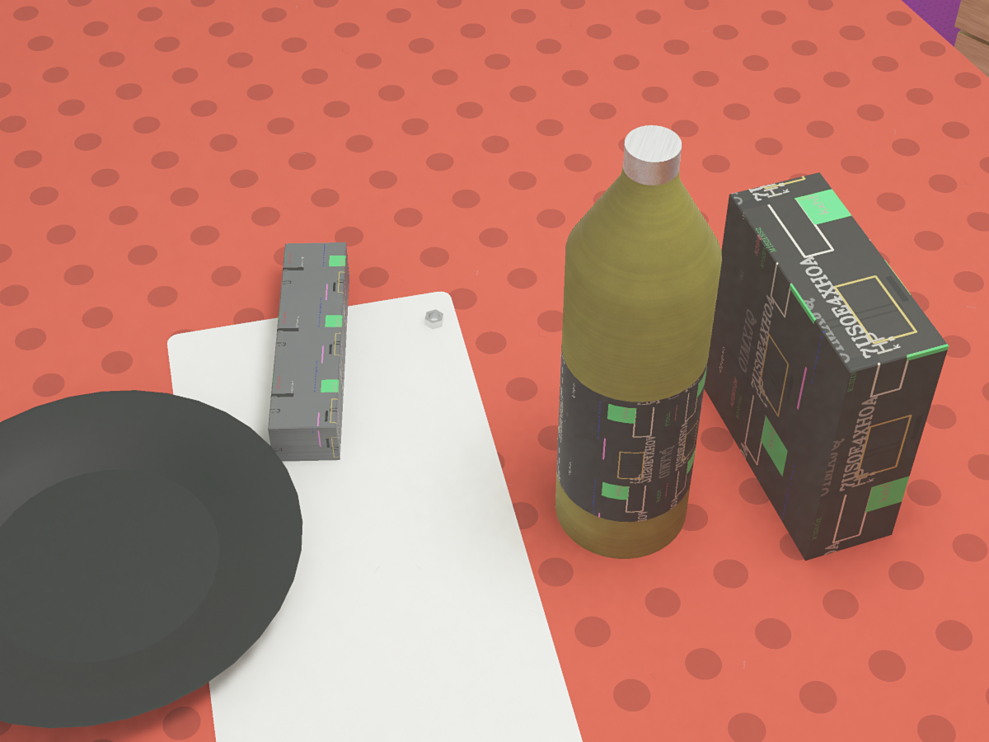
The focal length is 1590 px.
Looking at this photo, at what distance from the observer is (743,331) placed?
40.85 inches

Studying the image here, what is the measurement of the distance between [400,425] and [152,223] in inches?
11.56

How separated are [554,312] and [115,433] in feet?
1.085

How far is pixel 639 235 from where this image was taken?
33.57 inches

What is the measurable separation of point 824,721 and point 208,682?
1.214ft

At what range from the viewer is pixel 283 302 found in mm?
1146

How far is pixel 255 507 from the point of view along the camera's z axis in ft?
3.445

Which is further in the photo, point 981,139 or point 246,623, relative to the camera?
point 981,139

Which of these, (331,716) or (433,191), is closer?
(331,716)

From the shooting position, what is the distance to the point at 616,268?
0.863 metres

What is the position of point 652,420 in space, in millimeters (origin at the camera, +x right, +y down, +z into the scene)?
(93, 29, 936)

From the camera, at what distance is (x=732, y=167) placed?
1.300m

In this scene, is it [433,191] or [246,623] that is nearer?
[246,623]

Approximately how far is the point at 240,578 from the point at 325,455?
0.374 ft

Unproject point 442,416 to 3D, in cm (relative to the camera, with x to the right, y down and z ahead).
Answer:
(-3.7, 3.2, 112.0)

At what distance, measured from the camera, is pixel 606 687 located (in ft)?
3.192

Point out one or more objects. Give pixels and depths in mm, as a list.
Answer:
- nut [432, 316]: 1182 mm
- plate [134, 553]: 1036 mm

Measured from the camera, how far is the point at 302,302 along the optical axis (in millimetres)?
1146
